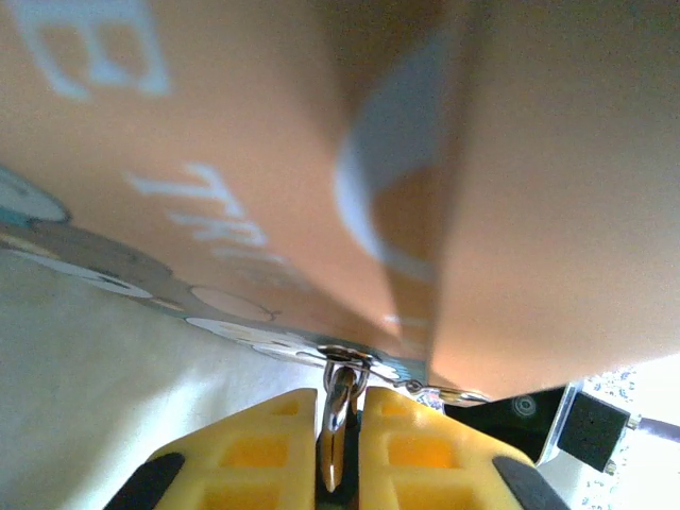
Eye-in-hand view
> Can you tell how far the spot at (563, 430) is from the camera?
roughly 152 mm
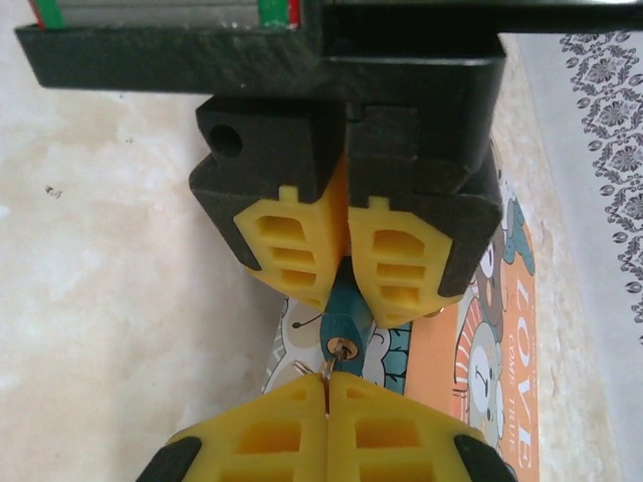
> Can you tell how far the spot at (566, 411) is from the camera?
roughly 367 mm
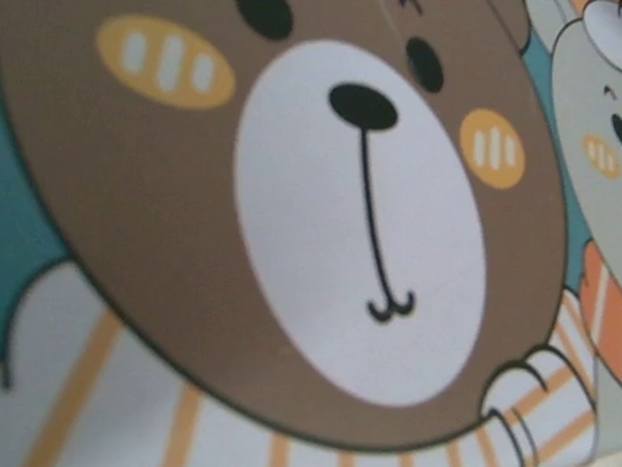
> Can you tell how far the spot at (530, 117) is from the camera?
roughly 57 mm
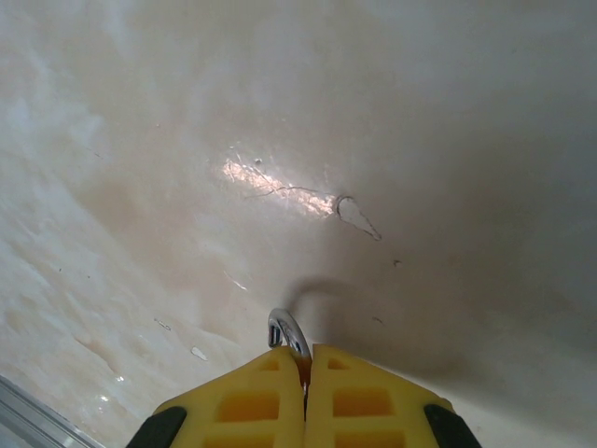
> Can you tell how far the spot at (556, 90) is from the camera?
roughly 57 mm
